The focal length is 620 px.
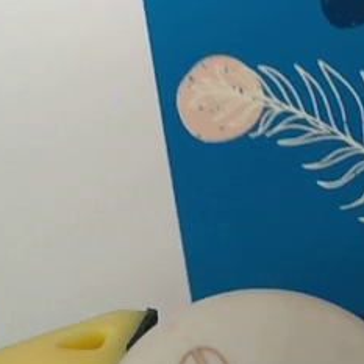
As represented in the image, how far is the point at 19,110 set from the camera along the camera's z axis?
0.347 metres

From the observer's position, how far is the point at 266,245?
37.5 cm

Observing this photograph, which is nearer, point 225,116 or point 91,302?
point 225,116

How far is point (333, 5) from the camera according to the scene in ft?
1.097

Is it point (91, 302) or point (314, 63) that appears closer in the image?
point (314, 63)

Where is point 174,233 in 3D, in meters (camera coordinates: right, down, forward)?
(-0.004, 0.030, 0.370)

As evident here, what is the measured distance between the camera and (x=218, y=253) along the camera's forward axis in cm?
37.5

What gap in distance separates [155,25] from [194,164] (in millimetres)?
82

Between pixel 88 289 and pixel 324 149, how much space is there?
0.533 feet

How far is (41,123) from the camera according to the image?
0.350 meters

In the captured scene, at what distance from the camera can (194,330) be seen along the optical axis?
0.069 metres

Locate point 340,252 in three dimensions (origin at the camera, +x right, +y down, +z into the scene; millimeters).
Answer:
(98, 43, 378)

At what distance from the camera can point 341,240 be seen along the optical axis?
0.376 metres

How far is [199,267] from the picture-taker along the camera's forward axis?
37.7cm

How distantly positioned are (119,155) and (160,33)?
0.239 ft

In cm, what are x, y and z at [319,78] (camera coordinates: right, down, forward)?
(8.0, -6.0, 34.6)

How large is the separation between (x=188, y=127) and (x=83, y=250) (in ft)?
0.312

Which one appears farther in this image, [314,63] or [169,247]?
[169,247]

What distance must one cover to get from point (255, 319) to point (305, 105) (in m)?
0.295

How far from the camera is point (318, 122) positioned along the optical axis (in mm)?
354

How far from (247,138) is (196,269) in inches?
3.38
